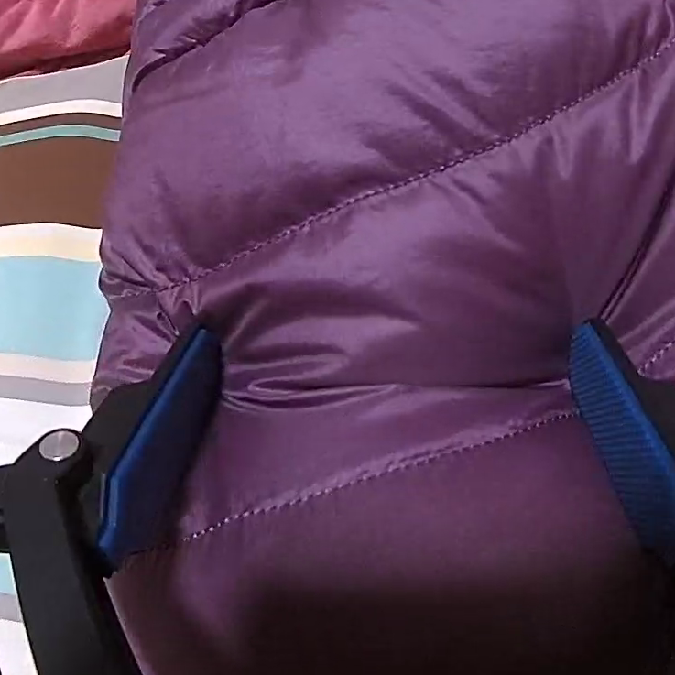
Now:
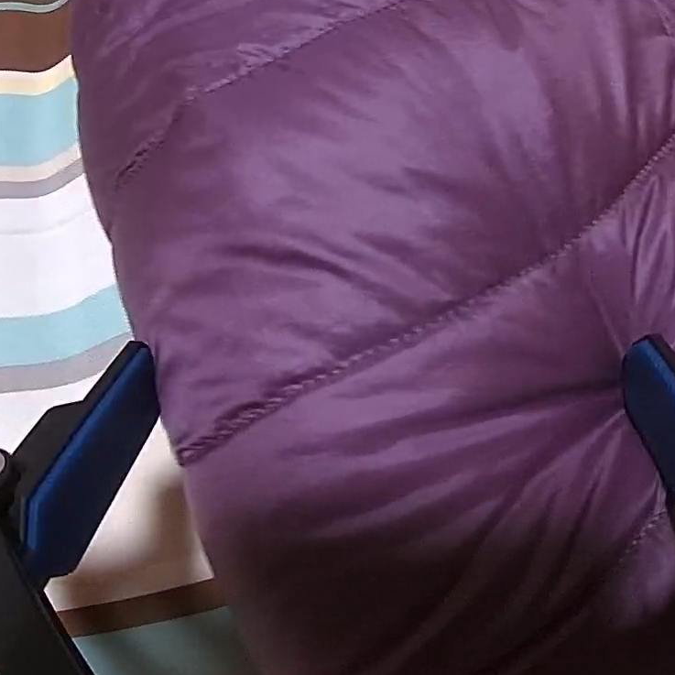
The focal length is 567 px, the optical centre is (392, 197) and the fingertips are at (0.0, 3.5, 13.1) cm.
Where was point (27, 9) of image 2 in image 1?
[97, 135]
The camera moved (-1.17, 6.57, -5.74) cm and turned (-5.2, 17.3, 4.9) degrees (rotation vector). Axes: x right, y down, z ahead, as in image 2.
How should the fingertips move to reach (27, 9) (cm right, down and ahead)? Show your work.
Same point in image 1: (97, 135)
Lens distortion: too large to triangulate
Depth ≈ 23.8 cm
Right of the camera ≈ -19.0 cm
Down from the camera ≈ -9.8 cm
From the fingertips = (right, down, depth) - fingertips = (-19.0, -9.8, 23.8) - (0.0, 3.5, 13.1) = (-19.0, -13.3, 10.7) cm
If I closed now, would that point be between the fingertips? no
